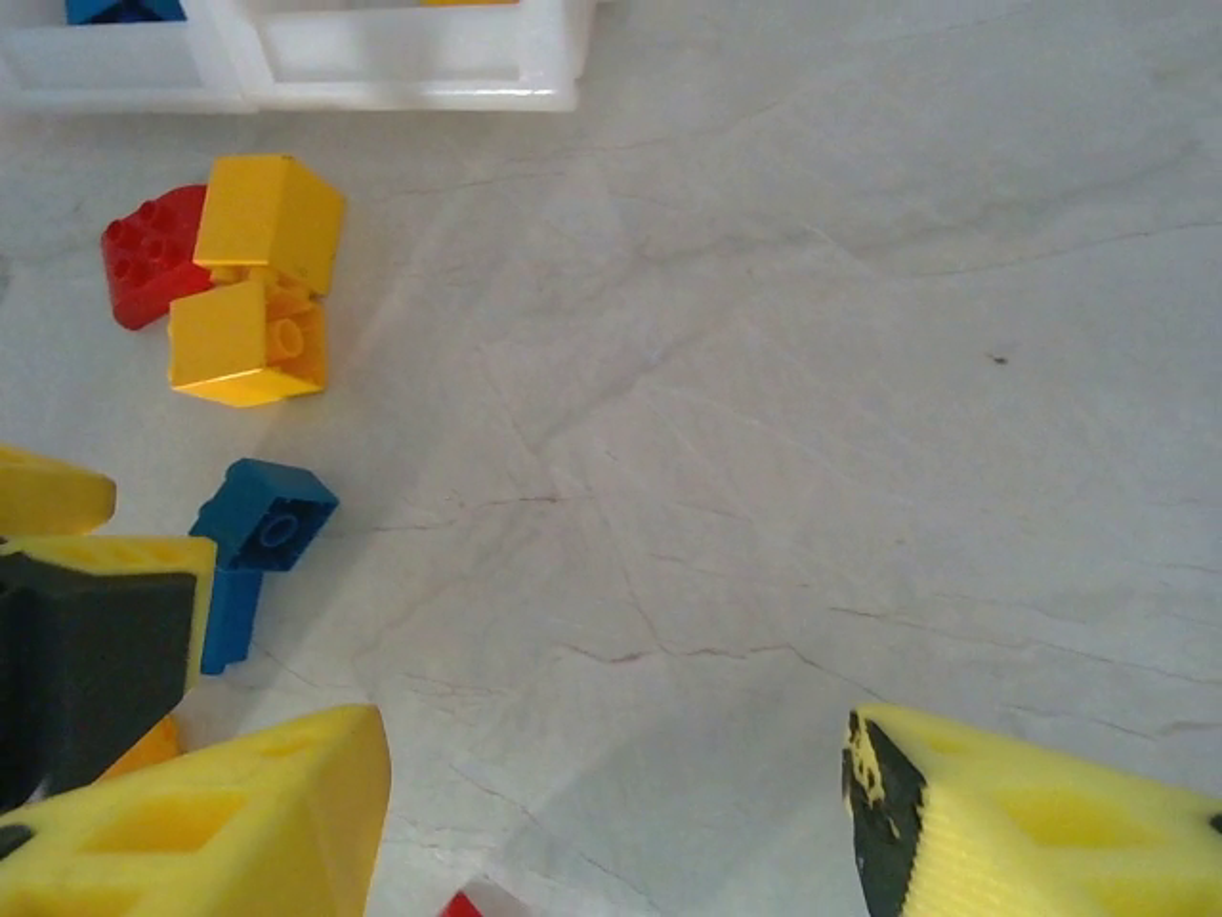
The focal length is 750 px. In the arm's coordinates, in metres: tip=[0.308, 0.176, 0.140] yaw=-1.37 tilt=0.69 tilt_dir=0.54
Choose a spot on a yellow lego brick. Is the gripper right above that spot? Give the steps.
Yellow lego brick: at (273, 214)
Where the gripper would land: (732, 664)
Gap right in the image ≈ -0.139 m
Gap up in the image ≈ 0.144 m
Image right, in the arm's axes = (cos(yaw), sin(yaw)) = (cos(-1.37), sin(-1.37)) = (0.199, -0.980)
Image up, in the arm's axes = (-sin(yaw), cos(yaw)) = (0.980, 0.199)
Move = gap right × image right + gap up × image up = -0.139 × (0.199, -0.980) + 0.144 × (0.980, 0.199) = (0.113, 0.165) m
New position = tip + move = (0.308, 0.176) + (0.113, 0.165) = (0.421, 0.341) m
Length of the move = √(0.113² + 0.165²) = 0.200 m
Lined up (within 0.02 m)? 0.200 ≥ 0.02, so no
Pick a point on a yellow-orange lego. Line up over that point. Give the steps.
Yellow-orange lego: at (48, 497)
Where the gripper would land: (732, 664)
Gap right in the image ≈ -0.179 m
Gap up in the image ≈ 0.047 m
Image right, in the arm's axes = (cos(yaw), sin(yaw)) = (cos(-1.37), sin(-1.37)) = (0.199, -0.980)
Image up, in the arm's axes = (-sin(yaw), cos(yaw)) = (0.980, 0.199)
Move = gap right × image right + gap up × image up = -0.179 × (0.199, -0.980) + 0.047 × (0.980, 0.199) = (0.010, 0.185) m
New position = tip + move = (0.308, 0.176) + (0.010, 0.185) = (0.318, 0.361) m
Length of the move = √(0.010² + 0.185²) = 0.185 m
Lined up before the move (within 0.02 m)? 0.185 ≥ 0.02, so no
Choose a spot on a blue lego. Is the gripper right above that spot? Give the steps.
Blue lego: at (270, 507)
Where the gripper would land: (732, 664)
Gap right in the image ≈ -0.136 m
Gap up in the image ≈ 0.047 m
Image right, in the arm's axes = (cos(yaw), sin(yaw)) = (cos(-1.37), sin(-1.37)) = (0.199, -0.980)
Image up, in the arm's axes = (-sin(yaw), cos(yaw)) = (0.980, 0.199)
Move = gap right × image right + gap up × image up = -0.136 × (0.199, -0.980) + 0.047 × (0.980, 0.199) = (0.019, 0.143) m
New position = tip + move = (0.308, 0.176) + (0.019, 0.143) = (0.327, 0.319) m
Length of the move = √(0.019² + 0.143²) = 0.144 m
Lined up (within 0.02 m)? 0.144 ≥ 0.02, so no
